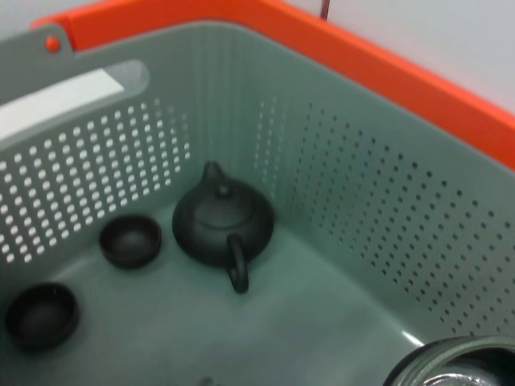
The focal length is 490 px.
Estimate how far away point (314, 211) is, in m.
0.39
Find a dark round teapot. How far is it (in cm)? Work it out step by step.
Pixel: (222, 223)
Endpoints: (184, 196), (260, 251)
Apparent size = √((260 − 184)² + (251 − 196)²) = 94 px
Actual size ≈ 7.7 cm
Depth = focal length × actual size ÷ apparent size = 490 × 7.7 ÷ 94 = 40.1 cm
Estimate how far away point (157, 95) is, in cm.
34.0
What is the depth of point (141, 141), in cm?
35.5
